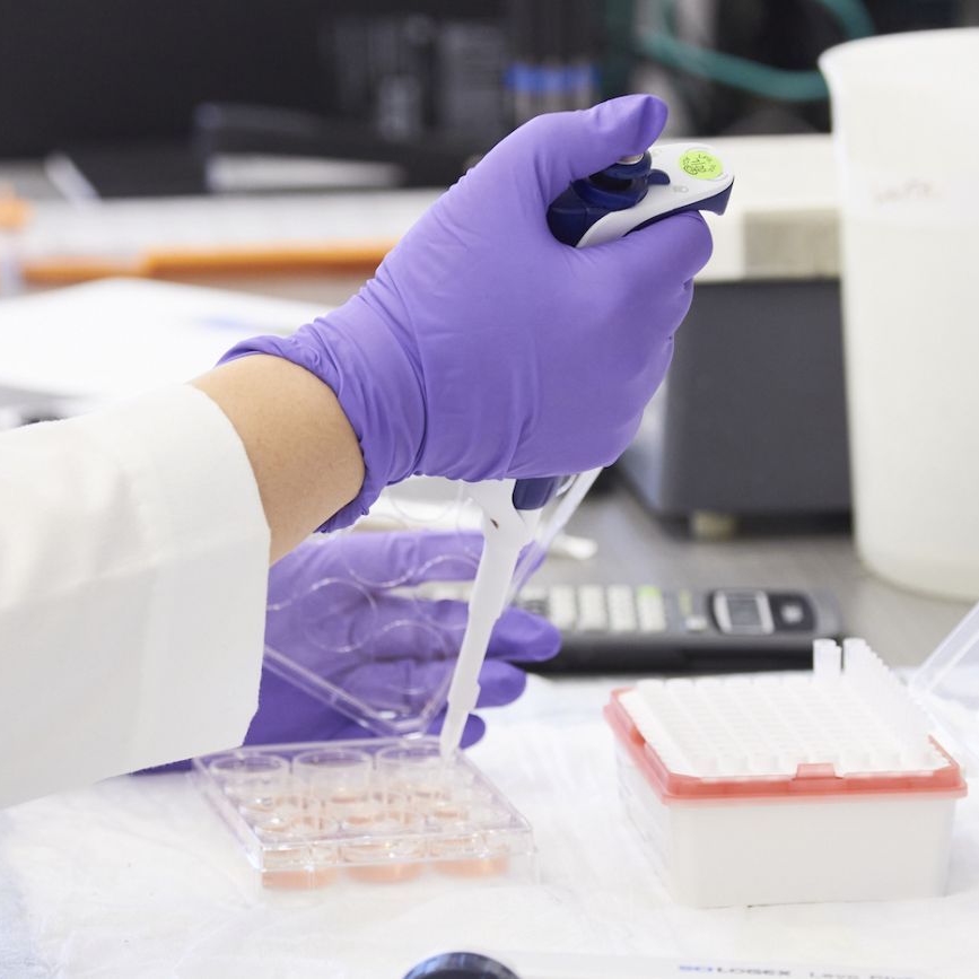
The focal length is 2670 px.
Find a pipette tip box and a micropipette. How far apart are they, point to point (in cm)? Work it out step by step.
Pipette tip box: pixel (788, 784), depth ≈ 80.8 cm
Micropipette: pixel (526, 499), depth ≈ 86.6 cm
Offset in the image plane ≈ 11.5 cm
Depth offset = 86.6 - 80.8 = 5.8 cm
Straight-line distance = √(offset in the image plane² + depth offset²) = √(11.5² + 5.8²) = 12.9 cm
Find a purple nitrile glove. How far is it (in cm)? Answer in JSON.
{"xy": [507, 321], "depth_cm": 80.9}
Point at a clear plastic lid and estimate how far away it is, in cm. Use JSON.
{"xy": [392, 602], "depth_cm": 93.7}
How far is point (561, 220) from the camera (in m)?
0.822
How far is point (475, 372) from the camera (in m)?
0.809
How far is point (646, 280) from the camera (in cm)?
81.3
